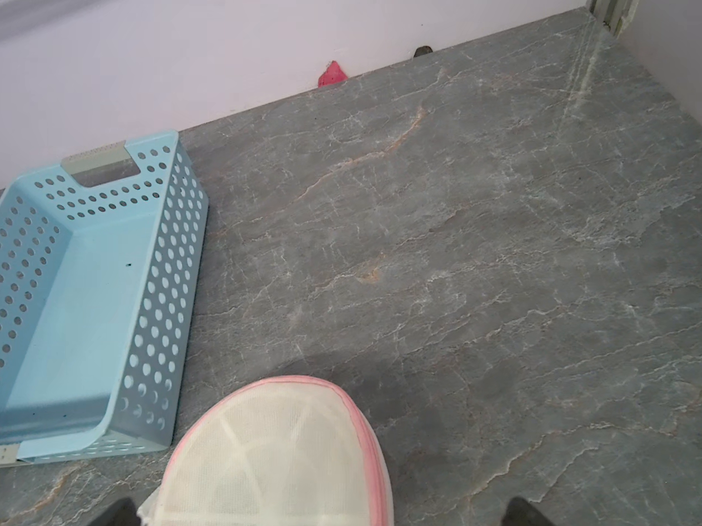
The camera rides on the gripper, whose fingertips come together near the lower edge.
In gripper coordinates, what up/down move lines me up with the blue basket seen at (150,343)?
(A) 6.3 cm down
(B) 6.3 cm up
(A) 6.3 cm down
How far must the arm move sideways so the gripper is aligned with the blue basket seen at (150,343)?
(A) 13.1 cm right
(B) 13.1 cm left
(B) 13.1 cm left
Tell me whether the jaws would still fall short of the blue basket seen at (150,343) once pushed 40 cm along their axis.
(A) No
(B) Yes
(A) No
